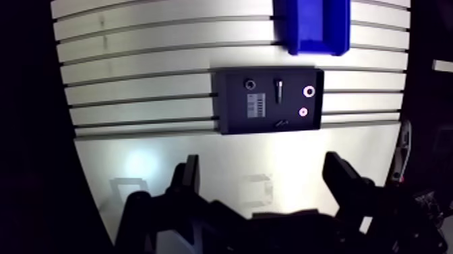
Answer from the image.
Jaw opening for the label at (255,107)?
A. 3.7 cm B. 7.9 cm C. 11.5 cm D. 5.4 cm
A. 3.7 cm
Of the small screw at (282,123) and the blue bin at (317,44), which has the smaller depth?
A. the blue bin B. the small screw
A. the blue bin
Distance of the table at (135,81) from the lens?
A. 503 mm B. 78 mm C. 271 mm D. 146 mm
A. 503 mm
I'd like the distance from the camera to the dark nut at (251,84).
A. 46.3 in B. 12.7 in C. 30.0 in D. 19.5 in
D. 19.5 in
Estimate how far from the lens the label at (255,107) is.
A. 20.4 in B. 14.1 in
A. 20.4 in
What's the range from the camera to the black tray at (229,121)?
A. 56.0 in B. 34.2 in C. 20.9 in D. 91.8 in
C. 20.9 in
